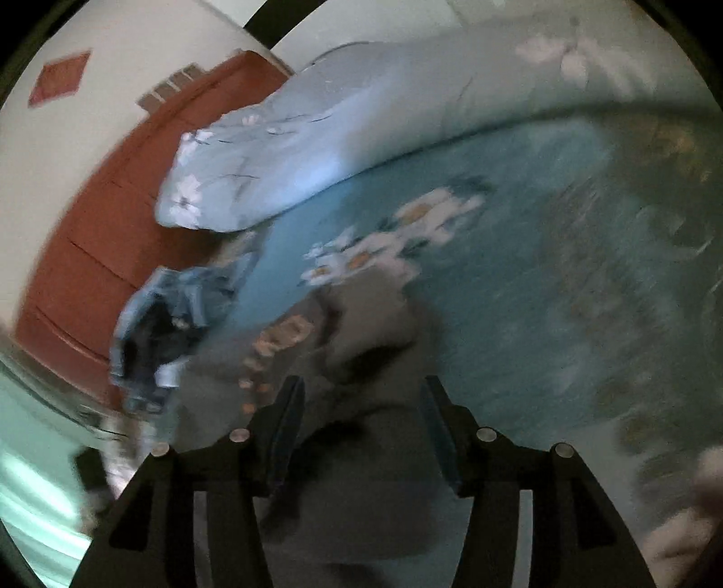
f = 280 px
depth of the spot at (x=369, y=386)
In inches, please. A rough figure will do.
7 inches
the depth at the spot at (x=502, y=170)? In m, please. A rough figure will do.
0.21 meters
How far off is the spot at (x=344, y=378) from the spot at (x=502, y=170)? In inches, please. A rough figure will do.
9 inches
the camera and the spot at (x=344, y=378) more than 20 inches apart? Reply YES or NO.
NO
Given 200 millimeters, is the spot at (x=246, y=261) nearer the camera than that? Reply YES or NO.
NO
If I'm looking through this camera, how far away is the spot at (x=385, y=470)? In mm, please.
145 millimeters
